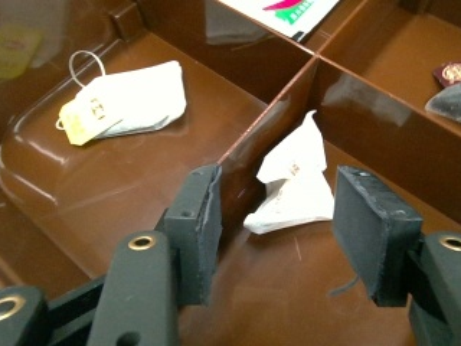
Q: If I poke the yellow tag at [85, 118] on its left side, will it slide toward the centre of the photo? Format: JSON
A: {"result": "yes"}
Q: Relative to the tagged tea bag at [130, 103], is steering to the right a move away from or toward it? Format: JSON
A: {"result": "away from"}
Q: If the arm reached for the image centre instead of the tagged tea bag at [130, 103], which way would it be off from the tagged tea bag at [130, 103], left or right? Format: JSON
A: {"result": "right"}
